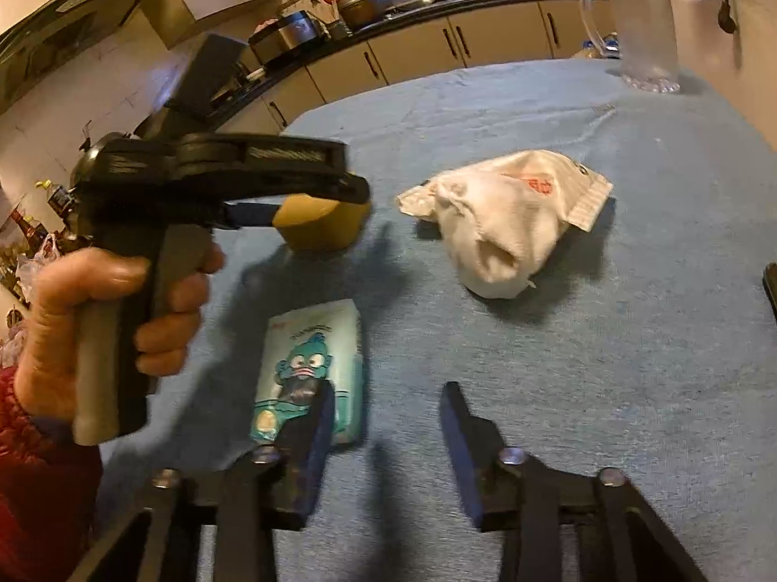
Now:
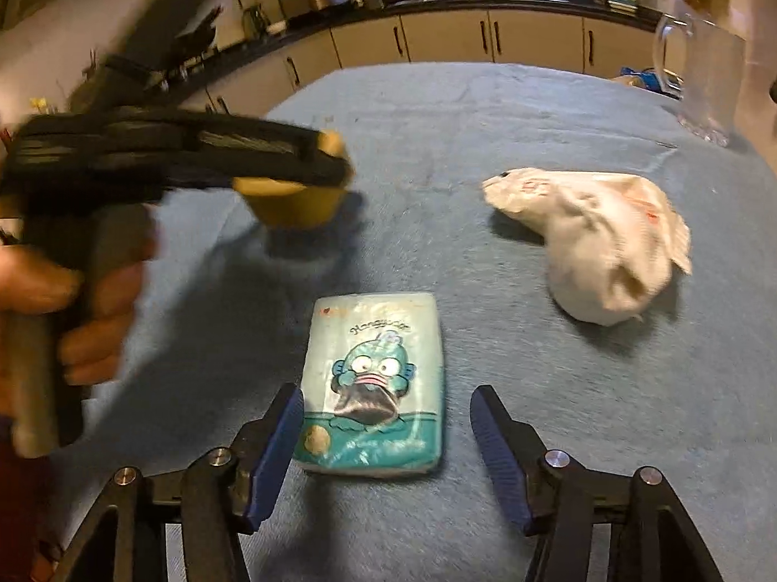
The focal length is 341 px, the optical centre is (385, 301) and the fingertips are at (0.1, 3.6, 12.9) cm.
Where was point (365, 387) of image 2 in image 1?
[299, 378]
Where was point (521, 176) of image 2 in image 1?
[431, 182]
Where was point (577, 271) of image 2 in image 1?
[460, 255]
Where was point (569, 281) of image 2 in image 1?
[460, 265]
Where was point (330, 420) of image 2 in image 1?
[274, 405]
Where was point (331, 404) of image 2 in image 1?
[275, 394]
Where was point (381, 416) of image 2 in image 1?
[309, 398]
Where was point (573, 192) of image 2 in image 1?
[446, 186]
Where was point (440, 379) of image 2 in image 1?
[355, 364]
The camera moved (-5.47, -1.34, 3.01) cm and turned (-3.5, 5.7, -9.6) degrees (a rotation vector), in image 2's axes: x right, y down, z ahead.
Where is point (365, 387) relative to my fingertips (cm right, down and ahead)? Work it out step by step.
In image 1: (299, 378)
Lens distortion: small
Without the rotation = (299, 378) rotated by (3.5, -5.7, 9.6) degrees = (253, 340)
Parallax in x = 253 - 365 = -112 px
Pixels from centre = 253 - 385 = -132 px
Depth = (focal length * move right - pixels from centre * move ahead) / parallax = (341 * (-5.47) - (-132) * 3.01) / (-112) = (-1865.27 - (-397.32)) / (-112) = -1467.95 / (-112) = 13.1 cm
Right of the camera = (x - centre x) * depth / focal length = (365 - 385) * 13.1 / 341 = -0.8 cm
Down from the camera = (y - centre y) * depth / focal length = (387 - 301) * 13.1 / 341 = 3.3 cm
Offset = (right, down, depth) - fingertips = (-0.8, 3.3, 13.1) - (0.1, 3.6, 12.9) = (-0.9, -0.3, 0.2) cm
Between the fingers? yes
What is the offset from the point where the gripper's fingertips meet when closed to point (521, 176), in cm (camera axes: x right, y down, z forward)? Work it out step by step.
In image 1: (431, 182)
Lens distortion: too large to triangulate
Depth by eye ~ 17.5 cm
Right of the camera ~ 7.8 cm
Down from the camera ~ -7.1 cm
Offset = (right, down, depth) - fingertips = (7.8, -7.1, 17.5) - (0.1, 3.6, 12.9) = (7.7, -10.7, 4.6) cm
Between the fingers? no
